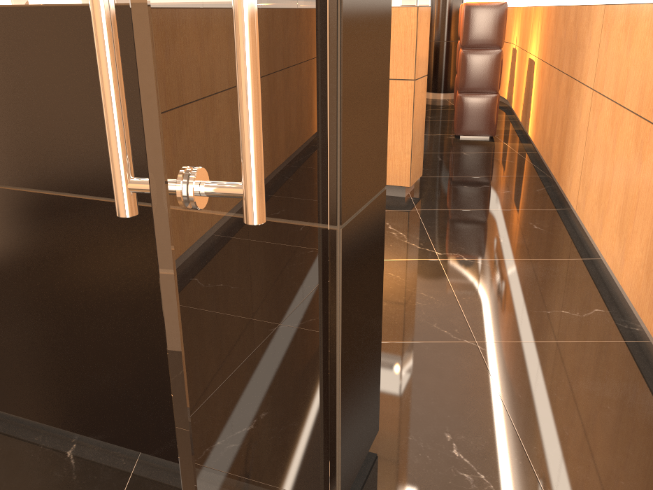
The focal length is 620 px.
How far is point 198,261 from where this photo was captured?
697mm

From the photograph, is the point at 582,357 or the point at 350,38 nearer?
the point at 350,38

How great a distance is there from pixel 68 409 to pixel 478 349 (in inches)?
67.2

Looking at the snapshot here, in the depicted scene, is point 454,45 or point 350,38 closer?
point 350,38

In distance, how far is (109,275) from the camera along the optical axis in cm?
185

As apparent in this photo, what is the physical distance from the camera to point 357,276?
5.57ft

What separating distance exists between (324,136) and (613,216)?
2538mm

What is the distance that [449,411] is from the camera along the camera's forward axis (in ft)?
7.75

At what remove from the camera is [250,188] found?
25.6 inches

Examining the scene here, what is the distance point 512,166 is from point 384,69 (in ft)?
15.2

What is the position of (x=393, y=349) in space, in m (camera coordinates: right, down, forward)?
(0.30, 0.47, 2.79)

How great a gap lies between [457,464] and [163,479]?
98 centimetres

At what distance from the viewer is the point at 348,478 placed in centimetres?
188

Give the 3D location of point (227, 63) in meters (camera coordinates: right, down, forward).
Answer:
(-0.12, -0.22, 0.75)

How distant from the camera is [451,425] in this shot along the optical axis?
90.1 inches

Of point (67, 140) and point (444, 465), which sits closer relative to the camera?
point (67, 140)

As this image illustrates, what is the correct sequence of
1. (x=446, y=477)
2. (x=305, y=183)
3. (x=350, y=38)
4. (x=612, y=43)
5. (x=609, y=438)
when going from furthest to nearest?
(x=612, y=43), (x=609, y=438), (x=446, y=477), (x=350, y=38), (x=305, y=183)

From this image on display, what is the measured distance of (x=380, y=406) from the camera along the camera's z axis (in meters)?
2.40

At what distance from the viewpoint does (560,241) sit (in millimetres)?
4070

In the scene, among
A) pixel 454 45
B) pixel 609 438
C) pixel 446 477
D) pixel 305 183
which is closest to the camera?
pixel 305 183

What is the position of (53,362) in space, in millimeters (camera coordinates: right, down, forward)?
(-919, 396, 2079)

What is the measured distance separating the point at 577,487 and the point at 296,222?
4.73ft

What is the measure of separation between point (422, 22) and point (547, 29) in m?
2.07
